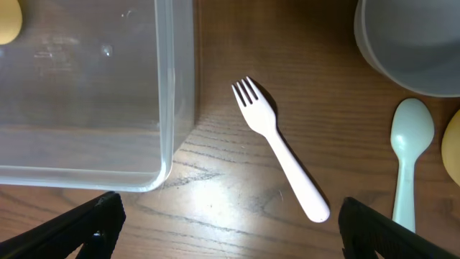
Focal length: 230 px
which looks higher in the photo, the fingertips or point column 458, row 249 The fingertips
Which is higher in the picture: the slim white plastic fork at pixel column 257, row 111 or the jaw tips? The slim white plastic fork at pixel column 257, row 111
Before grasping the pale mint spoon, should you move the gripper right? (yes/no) Yes
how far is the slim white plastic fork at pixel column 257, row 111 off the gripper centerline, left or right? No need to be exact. 3 cm right
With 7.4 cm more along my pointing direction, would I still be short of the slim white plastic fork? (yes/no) Yes
